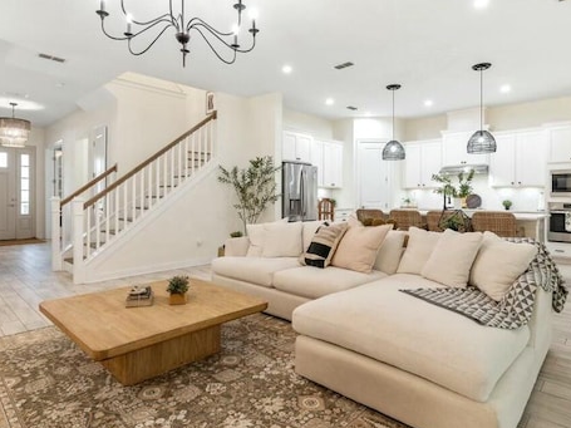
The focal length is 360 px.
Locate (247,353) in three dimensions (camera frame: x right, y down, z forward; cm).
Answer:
(-28, 102, 272)

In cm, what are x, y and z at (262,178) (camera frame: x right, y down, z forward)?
(-41, -66, 657)

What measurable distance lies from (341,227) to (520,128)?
5511mm

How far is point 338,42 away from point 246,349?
3556 millimetres

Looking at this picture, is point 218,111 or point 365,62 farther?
point 218,111

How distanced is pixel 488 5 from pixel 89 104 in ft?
23.0

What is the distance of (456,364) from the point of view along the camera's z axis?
1.61 m

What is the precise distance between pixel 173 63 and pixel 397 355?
4871 millimetres

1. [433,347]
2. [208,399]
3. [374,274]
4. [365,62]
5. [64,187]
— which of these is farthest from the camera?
[64,187]

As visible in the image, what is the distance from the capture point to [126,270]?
213 inches

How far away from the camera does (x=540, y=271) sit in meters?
2.33

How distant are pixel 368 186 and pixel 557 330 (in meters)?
5.41

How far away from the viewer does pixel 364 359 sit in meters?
1.98

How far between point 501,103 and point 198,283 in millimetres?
6839

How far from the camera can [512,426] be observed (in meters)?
1.67

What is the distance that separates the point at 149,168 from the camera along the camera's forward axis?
5.85 metres

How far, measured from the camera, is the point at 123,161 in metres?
6.76

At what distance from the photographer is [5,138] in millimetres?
6648

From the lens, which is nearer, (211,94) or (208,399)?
(208,399)

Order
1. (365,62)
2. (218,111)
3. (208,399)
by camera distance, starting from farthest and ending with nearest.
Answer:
(218,111)
(365,62)
(208,399)

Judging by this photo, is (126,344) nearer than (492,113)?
Yes

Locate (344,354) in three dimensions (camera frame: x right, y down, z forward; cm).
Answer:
(34, 79, 206)

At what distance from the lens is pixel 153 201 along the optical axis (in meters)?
6.30
